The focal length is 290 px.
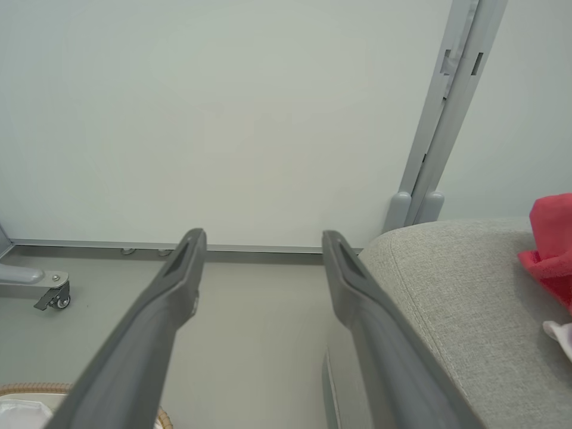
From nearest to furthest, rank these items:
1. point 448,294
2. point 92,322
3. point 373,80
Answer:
point 448,294, point 373,80, point 92,322

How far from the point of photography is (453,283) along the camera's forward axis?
285 millimetres

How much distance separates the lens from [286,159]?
580 millimetres

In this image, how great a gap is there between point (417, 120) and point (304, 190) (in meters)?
0.24

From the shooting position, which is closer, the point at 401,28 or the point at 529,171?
the point at 401,28

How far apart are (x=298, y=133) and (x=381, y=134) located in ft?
0.50

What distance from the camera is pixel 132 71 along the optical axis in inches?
18.49

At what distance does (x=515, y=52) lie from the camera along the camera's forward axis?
0.49 metres

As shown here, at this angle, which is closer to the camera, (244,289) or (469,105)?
(469,105)

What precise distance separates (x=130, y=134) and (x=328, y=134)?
379 millimetres

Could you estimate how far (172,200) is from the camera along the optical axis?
61.9 centimetres

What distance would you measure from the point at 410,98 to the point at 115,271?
76.2 centimetres

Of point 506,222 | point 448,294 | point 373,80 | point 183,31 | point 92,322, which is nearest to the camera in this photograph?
point 448,294

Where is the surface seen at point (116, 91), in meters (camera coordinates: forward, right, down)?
(0.485, -0.302, -0.221)

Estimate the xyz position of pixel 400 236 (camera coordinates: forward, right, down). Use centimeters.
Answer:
(36.5, 13.6, 2.7)

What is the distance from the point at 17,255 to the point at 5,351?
31.9 centimetres

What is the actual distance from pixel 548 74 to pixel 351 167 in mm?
351

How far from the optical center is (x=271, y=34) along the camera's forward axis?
0.46m

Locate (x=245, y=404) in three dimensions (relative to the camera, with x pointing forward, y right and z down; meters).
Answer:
(0.487, -0.068, 0.323)

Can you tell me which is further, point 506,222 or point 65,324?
point 65,324

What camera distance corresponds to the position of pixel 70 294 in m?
0.64

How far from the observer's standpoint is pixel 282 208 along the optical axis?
2.113 ft

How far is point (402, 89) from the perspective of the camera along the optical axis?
0.52 meters
